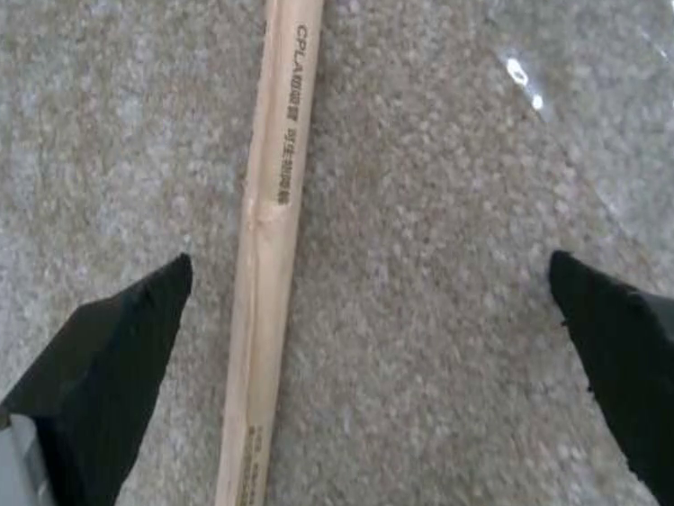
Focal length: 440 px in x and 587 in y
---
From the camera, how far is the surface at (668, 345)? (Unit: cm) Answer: approx. 8.1 cm
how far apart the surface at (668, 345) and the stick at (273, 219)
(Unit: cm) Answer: approx. 9.0 cm
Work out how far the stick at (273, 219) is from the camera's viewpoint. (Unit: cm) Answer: approx. 12.0 cm
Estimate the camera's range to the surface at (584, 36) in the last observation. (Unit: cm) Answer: approx. 11.5 cm
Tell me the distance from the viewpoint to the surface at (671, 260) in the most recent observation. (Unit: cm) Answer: approx. 11.3 cm
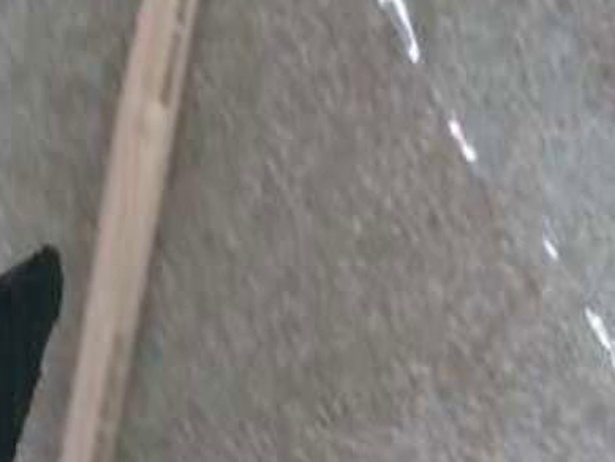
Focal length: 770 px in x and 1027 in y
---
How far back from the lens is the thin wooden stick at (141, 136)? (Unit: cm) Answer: approx. 20.7 cm
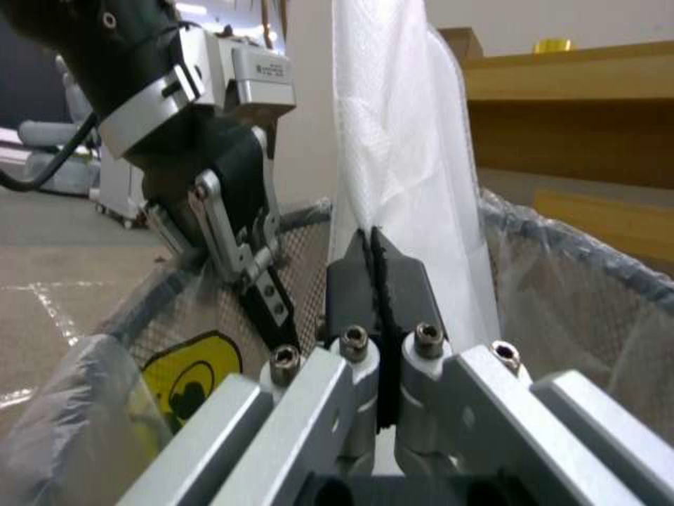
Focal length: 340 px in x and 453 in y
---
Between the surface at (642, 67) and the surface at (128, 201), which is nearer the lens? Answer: the surface at (642, 67)
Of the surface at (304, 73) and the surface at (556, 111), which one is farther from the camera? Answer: the surface at (304, 73)
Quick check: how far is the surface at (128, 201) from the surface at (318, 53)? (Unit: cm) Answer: approx. 144.3 cm
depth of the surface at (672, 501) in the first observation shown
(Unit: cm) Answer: approx. 8.0 cm
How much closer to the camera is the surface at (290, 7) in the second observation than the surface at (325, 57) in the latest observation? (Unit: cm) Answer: 184.7 cm
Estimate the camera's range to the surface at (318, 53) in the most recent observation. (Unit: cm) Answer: approx. 211.5 cm
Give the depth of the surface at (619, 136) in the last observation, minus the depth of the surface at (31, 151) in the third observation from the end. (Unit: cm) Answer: 97.5 cm
